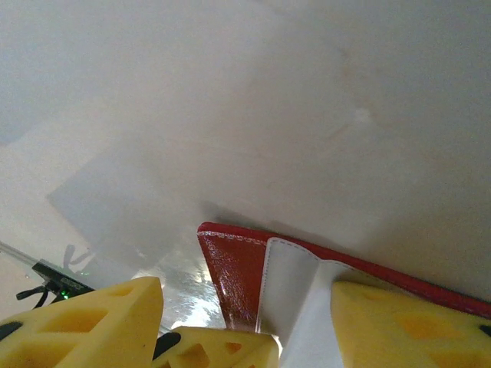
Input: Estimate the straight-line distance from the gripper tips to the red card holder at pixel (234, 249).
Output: approximately 0.016 metres
